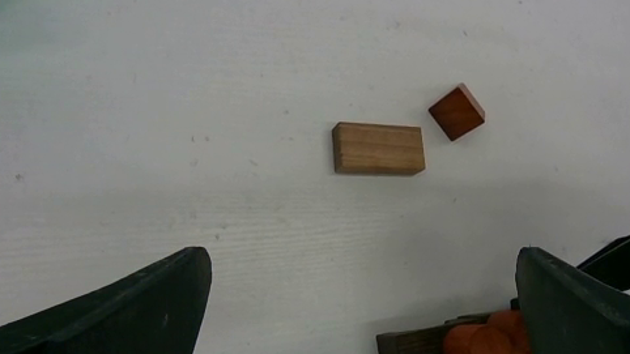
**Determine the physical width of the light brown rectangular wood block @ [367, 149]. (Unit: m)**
0.032

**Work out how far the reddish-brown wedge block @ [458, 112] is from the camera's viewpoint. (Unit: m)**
0.361

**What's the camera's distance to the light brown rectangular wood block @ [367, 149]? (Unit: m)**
0.328

